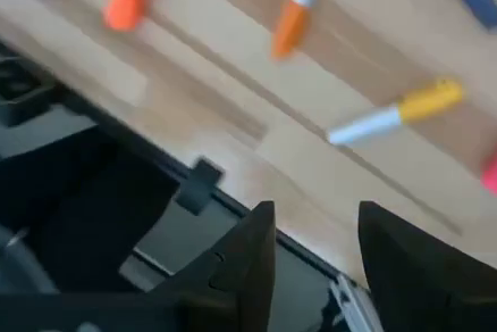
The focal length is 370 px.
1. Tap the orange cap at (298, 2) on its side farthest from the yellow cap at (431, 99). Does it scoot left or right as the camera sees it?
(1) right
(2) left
(1) right
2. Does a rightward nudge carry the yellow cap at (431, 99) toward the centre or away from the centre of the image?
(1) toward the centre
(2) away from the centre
(2) away from the centre
